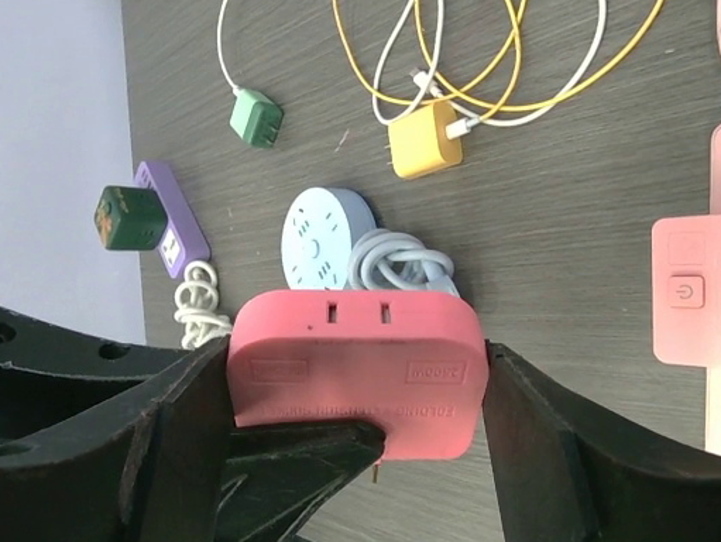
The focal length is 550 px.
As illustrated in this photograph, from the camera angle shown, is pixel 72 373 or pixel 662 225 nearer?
pixel 72 373

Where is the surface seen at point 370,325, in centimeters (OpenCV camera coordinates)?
(0.2, 1.3, 12.9)

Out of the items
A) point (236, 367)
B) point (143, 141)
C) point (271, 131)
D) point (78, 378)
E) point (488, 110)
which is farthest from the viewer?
point (143, 141)

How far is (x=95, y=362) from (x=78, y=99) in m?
0.749

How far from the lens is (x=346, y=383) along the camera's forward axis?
135mm

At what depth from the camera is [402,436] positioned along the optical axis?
147 mm

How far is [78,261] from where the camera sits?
78.3 centimetres

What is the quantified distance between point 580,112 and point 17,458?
1.084 feet

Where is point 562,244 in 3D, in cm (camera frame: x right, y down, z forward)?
(12.4, -1.6, 33.6)

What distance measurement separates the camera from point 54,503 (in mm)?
61

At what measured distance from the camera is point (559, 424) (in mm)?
86

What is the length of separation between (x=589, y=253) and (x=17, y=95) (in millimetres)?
754

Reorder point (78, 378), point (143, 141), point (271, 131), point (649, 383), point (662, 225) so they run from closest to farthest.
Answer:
point (78, 378) → point (662, 225) → point (649, 383) → point (271, 131) → point (143, 141)

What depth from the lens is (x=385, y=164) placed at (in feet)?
1.432

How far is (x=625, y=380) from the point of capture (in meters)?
0.312

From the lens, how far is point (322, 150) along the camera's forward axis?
490mm

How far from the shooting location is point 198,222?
25.65 inches

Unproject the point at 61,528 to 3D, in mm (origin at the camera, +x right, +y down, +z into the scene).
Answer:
(-34, 29, 62)

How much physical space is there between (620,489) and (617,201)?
28.3 centimetres

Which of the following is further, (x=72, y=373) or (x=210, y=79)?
(x=210, y=79)

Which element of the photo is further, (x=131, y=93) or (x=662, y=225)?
(x=131, y=93)

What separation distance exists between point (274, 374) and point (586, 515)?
3.14 inches

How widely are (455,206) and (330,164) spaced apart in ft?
0.453
